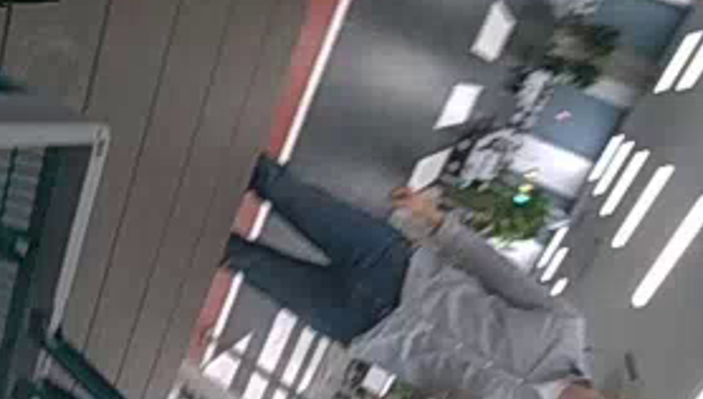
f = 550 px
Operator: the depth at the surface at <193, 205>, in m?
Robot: Around 0.699 m.
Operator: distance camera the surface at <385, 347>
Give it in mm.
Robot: Close to 1422 mm.
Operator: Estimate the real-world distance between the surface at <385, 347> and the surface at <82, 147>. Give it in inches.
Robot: It's about 49.0 in.
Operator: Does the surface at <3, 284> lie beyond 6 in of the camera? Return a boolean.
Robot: True
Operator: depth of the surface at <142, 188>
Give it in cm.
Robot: Roughly 58.4 cm.
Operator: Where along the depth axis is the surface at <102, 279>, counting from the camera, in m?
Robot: Approximately 0.596 m.
